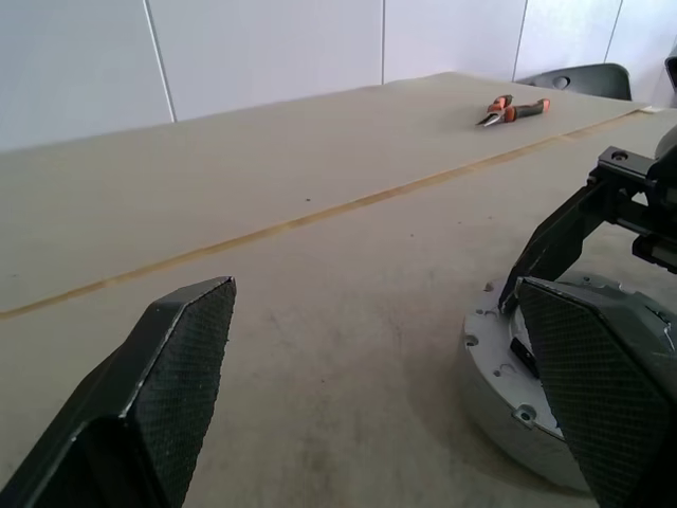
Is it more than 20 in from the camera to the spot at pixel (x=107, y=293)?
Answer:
no
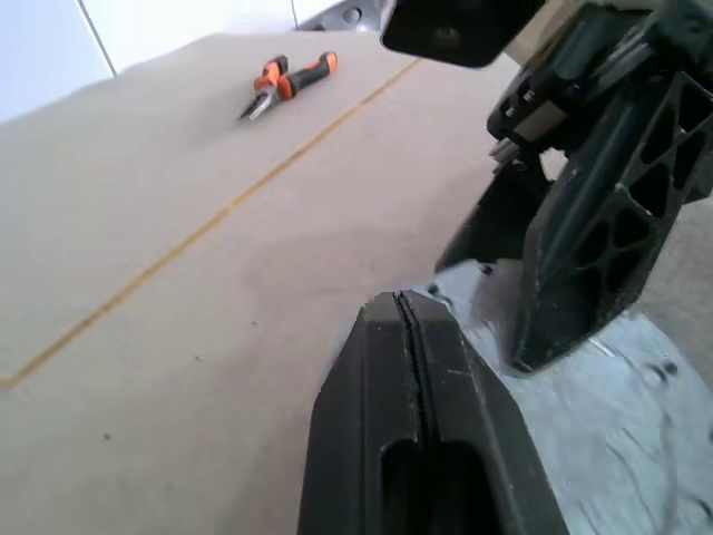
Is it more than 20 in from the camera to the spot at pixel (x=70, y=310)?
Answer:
no
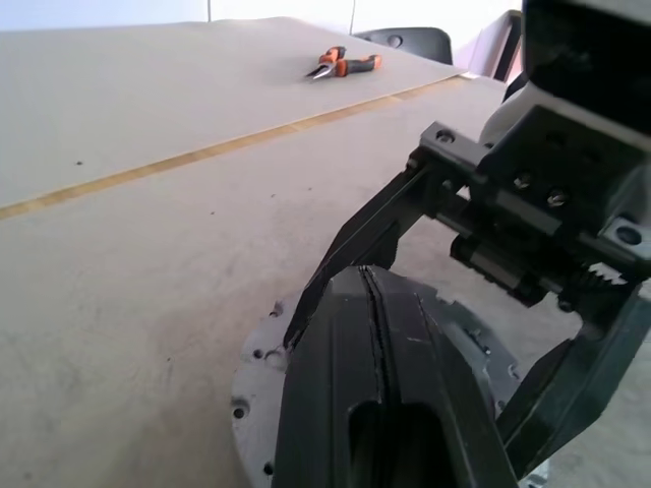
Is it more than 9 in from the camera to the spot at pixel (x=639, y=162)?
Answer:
no
